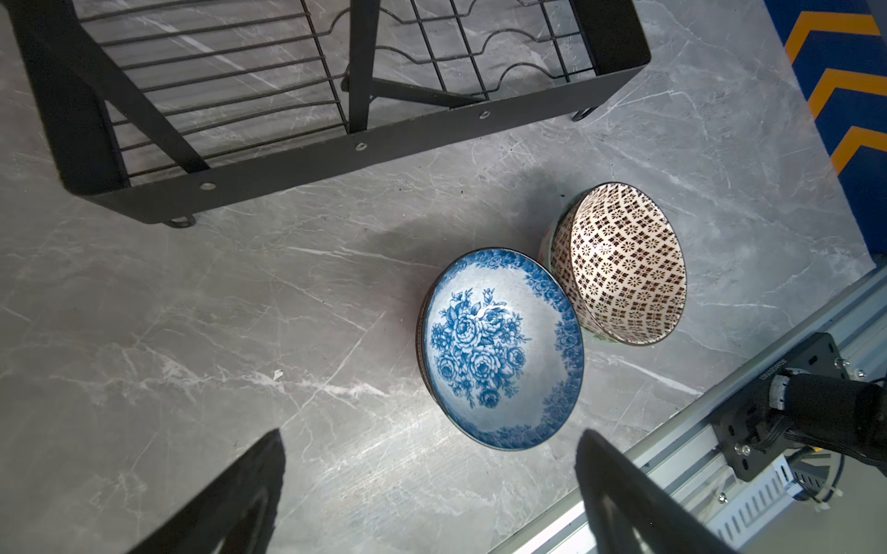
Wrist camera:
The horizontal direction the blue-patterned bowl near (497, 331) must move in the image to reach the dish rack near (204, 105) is left.
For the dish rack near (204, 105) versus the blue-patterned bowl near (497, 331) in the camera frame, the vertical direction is up.
